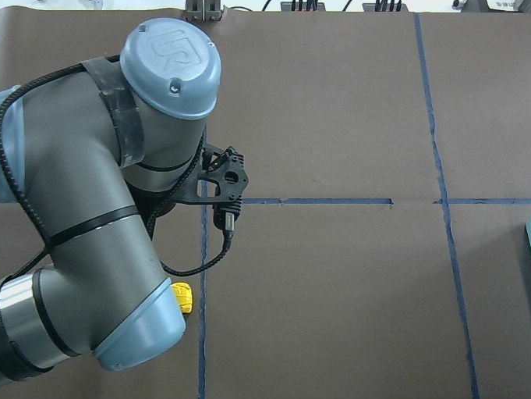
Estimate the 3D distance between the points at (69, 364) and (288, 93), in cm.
59.8
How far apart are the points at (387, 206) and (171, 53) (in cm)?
58.9
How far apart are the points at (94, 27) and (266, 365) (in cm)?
70.3
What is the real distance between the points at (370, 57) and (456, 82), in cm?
15.9
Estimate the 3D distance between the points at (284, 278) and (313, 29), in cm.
50.3
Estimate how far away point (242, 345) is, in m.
0.816
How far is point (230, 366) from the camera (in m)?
0.799
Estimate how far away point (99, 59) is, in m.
0.998
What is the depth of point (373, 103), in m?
0.973
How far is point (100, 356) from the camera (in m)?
0.403
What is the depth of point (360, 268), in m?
0.859
